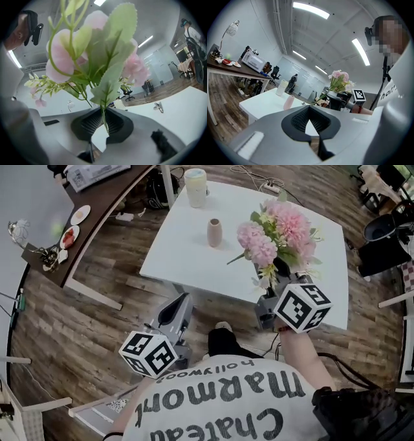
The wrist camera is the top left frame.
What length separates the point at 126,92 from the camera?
328.1 cm

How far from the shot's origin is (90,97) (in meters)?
2.785
